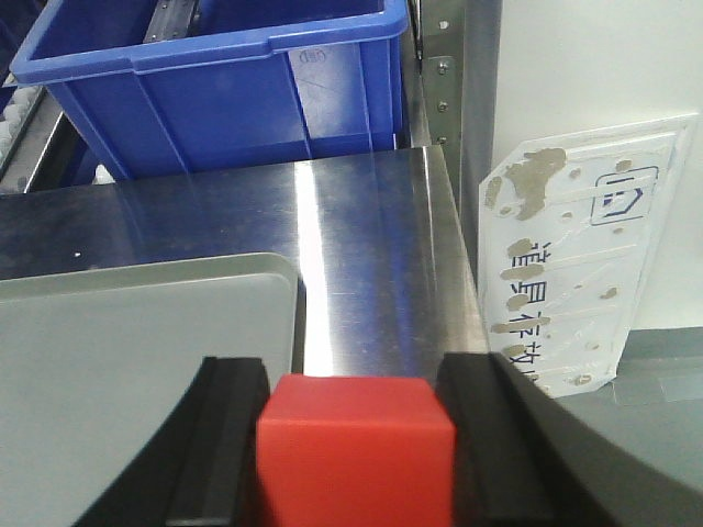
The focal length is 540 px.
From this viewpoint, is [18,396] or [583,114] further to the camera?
[583,114]

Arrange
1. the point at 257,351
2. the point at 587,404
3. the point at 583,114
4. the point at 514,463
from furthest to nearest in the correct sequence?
the point at 587,404
the point at 583,114
the point at 257,351
the point at 514,463

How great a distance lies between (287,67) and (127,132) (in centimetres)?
17.8

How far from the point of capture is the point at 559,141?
2.582ft

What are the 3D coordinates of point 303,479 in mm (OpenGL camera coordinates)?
(-8, -39, -91)

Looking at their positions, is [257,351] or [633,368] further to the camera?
[633,368]

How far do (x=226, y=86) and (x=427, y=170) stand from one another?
203mm

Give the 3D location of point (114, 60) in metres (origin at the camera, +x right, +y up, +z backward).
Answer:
(-0.199, 0.155, -0.467)

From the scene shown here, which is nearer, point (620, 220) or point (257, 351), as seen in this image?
point (257, 351)

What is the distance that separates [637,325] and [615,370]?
12.0 centimetres

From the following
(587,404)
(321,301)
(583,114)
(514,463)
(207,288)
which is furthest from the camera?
(587,404)

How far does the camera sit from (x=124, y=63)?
467mm

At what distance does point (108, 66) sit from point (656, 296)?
3.311 ft

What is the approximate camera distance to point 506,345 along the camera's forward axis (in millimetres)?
1074

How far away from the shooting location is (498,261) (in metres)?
0.923

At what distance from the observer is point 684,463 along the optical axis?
1.069 metres

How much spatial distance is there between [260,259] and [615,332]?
880 millimetres

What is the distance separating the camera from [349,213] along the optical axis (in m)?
0.493

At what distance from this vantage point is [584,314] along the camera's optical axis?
3.390 feet

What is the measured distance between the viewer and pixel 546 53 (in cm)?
70.5

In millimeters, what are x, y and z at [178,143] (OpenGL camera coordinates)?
(-174, 102, -556)

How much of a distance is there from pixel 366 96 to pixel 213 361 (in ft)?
1.458

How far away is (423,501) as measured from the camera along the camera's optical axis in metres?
0.092
